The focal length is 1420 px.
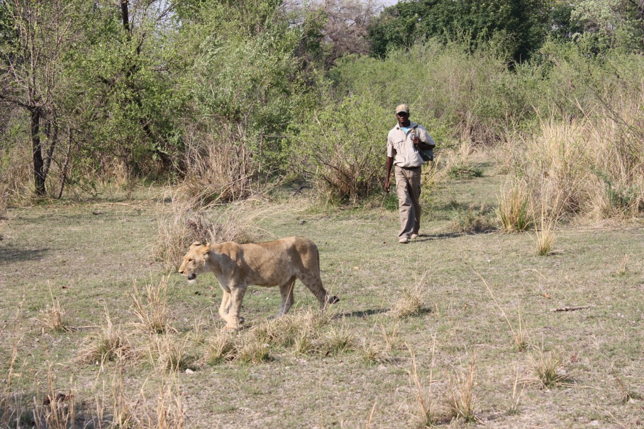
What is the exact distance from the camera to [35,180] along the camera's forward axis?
30.7 m

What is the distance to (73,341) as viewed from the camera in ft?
41.1

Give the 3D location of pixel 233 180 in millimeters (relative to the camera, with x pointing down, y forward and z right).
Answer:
(-709, 29375, -1842)

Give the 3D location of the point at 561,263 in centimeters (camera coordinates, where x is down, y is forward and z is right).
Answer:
(59, 1725, 292)

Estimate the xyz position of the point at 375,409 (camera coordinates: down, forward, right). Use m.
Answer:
(1.28, 9.34, 0.35)

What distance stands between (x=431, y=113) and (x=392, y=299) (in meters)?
15.3

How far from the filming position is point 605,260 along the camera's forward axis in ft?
56.5

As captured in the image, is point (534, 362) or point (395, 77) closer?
point (534, 362)

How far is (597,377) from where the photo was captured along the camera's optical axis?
32.6ft

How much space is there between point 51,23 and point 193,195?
469 cm

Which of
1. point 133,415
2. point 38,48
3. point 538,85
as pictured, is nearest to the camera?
point 133,415

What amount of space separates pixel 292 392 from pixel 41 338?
11.4 feet

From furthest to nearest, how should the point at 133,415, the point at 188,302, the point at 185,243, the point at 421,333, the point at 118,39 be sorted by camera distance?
the point at 118,39 → the point at 185,243 → the point at 188,302 → the point at 421,333 → the point at 133,415

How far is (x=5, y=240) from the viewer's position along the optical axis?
22125 millimetres

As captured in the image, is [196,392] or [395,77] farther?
[395,77]

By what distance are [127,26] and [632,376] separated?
30063 mm

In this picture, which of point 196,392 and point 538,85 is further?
point 538,85

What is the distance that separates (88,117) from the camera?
3241cm

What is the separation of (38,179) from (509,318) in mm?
19373

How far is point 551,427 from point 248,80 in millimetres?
23570

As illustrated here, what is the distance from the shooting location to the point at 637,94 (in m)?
25.7

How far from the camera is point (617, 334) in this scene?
11.7m

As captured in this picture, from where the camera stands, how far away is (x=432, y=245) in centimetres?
2034
